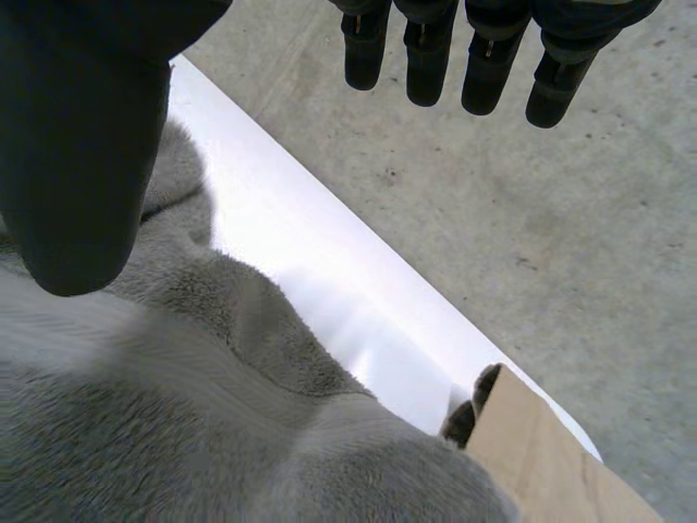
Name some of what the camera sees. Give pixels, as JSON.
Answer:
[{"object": "towel", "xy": [164, 414]}]

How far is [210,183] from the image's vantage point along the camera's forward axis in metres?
0.397

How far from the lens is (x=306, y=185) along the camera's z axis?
562 mm

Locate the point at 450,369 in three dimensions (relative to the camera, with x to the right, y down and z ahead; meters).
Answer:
(0.108, 0.114, 0.437)

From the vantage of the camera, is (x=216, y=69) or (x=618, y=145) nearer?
(x=618, y=145)

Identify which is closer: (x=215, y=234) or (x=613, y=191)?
(x=215, y=234)

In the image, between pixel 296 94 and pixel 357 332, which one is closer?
pixel 357 332

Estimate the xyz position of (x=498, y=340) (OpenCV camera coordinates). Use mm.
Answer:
(210, 113, 585)

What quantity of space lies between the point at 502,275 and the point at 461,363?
0.513 feet

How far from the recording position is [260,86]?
61.3cm

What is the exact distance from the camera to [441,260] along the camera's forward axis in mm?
585

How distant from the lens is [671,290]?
0.499 meters

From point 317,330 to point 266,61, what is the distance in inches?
17.09

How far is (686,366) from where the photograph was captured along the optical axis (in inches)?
20.21

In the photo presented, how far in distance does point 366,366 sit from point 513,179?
1.058 ft

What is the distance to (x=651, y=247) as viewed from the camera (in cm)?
49.5

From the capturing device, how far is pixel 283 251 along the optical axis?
39.6 centimetres

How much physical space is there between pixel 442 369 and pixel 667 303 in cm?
30.1
